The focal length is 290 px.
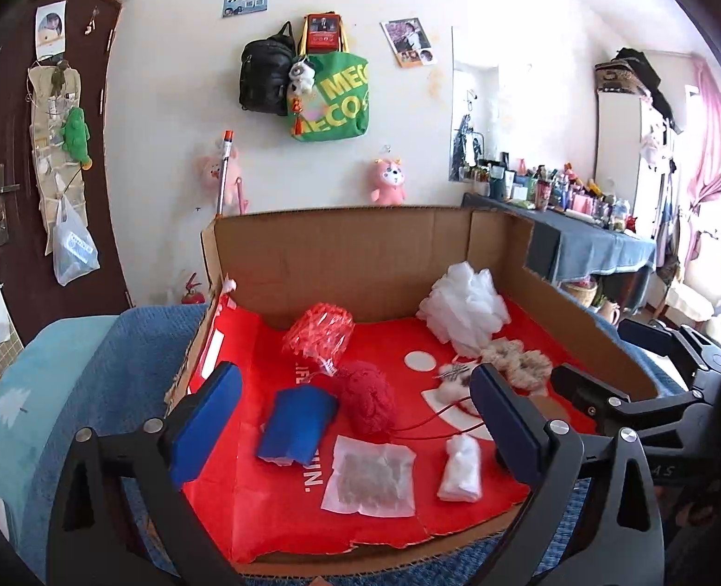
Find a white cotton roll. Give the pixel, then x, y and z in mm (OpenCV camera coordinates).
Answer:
(460, 468), at (66, 116, 154)

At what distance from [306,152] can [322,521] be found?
1.249m

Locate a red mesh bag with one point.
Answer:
[318, 334]

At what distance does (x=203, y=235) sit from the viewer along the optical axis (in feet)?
0.754

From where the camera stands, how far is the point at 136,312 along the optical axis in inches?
12.92

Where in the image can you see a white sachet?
(370, 482)

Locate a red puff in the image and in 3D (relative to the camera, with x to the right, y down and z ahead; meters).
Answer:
(368,400), at (0.006, 0.080, 0.201)

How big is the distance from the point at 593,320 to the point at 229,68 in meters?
1.419

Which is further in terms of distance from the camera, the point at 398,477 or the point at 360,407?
the point at 360,407

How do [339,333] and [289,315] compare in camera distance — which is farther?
[289,315]

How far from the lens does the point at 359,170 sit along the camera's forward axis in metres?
1.202

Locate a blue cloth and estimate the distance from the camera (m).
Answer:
(296,427), 0.191 m

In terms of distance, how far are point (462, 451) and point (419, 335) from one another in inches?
6.54

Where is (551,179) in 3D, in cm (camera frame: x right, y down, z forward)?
(107.4, -62.2, 125.0)

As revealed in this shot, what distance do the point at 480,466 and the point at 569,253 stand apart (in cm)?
97.5

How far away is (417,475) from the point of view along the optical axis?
0.554ft

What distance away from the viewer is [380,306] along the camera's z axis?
33.4cm

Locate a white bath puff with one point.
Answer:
(465,308)

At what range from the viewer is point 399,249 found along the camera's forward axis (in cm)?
30.7

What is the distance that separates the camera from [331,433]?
0.667 ft

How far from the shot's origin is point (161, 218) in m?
1.087

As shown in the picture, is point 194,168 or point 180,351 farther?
point 194,168

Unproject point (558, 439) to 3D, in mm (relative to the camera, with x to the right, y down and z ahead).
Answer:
(55, 41, 58)
